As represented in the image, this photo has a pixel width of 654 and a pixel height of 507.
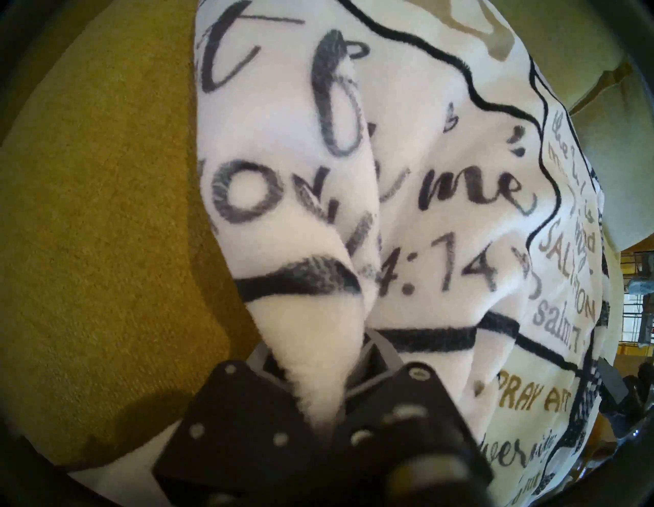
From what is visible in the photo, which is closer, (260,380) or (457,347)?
(260,380)

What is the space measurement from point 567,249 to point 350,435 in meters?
0.26

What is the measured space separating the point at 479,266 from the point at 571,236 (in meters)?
0.19

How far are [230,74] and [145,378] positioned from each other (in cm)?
13.3

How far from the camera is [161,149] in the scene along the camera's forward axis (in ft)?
0.37

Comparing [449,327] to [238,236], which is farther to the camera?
[449,327]

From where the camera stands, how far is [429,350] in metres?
0.11

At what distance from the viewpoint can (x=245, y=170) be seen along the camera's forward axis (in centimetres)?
7.8

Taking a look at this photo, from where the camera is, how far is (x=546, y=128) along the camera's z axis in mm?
207

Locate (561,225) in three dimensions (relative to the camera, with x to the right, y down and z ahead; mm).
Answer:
(209, -26, 188)

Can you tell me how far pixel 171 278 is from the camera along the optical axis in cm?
11.0

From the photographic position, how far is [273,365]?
7.8cm

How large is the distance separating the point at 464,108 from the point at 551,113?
18.4cm

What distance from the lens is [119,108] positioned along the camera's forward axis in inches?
4.14

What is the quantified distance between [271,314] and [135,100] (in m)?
0.13

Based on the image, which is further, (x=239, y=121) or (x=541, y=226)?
(x=541, y=226)

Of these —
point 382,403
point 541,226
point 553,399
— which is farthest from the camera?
point 553,399

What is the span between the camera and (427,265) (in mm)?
117

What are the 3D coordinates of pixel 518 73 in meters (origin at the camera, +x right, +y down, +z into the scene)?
(0.192, -0.180, 0.196)

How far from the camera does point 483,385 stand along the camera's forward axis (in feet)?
0.45

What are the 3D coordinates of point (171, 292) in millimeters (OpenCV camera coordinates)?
(-72, 18, 109)

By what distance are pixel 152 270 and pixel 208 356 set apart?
48 millimetres

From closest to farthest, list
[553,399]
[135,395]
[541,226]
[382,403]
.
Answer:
[382,403] → [135,395] → [541,226] → [553,399]
